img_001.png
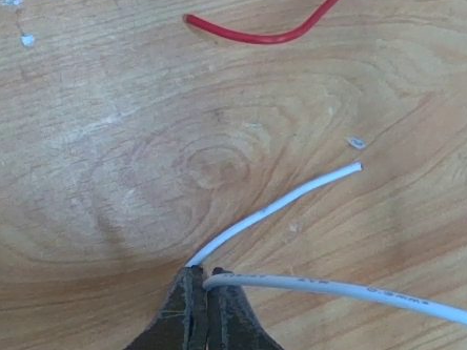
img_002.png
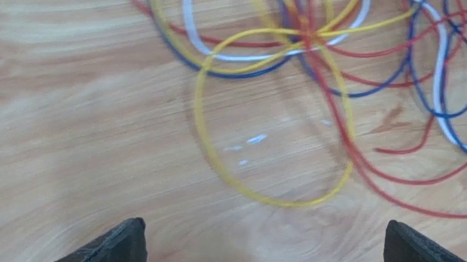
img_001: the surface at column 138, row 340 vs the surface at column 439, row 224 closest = the surface at column 138, row 340
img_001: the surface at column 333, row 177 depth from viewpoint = 16.9 centimeters
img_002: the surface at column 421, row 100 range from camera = 26.2 centimeters
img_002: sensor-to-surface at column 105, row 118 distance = 22.6 centimeters
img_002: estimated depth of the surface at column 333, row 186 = 23.9 centimeters
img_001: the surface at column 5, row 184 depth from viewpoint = 13.2 centimeters
